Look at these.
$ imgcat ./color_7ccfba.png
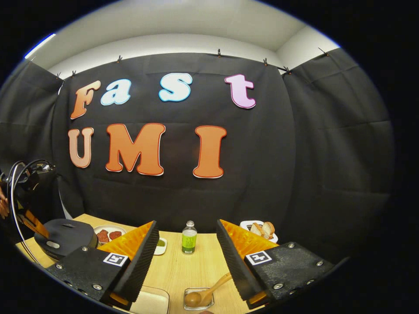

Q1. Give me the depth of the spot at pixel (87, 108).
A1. about 597 mm

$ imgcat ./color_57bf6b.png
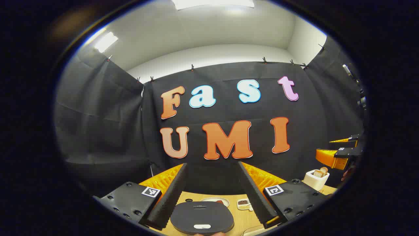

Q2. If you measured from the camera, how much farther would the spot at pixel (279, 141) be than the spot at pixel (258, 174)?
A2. about 509 mm

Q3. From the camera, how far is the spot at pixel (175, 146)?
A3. about 841 mm

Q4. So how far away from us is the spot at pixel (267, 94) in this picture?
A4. about 700 mm

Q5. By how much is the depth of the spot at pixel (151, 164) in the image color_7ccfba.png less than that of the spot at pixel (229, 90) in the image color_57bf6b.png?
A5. 131 mm

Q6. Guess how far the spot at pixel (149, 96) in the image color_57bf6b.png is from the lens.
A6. about 1028 mm

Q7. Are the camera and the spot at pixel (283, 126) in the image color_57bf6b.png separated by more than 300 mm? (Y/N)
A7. Y

